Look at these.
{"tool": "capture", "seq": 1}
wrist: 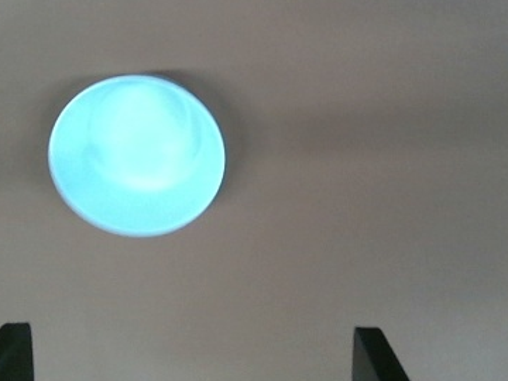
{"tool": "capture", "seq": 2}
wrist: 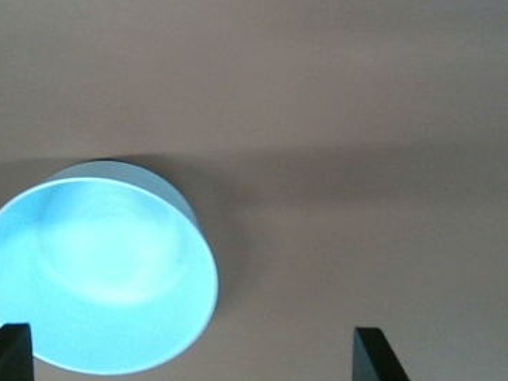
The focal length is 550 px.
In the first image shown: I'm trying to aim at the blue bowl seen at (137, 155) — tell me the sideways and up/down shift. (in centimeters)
Move 6.1 centimetres left and 1.8 centimetres up.
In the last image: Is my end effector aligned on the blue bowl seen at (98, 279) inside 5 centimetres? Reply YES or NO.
NO
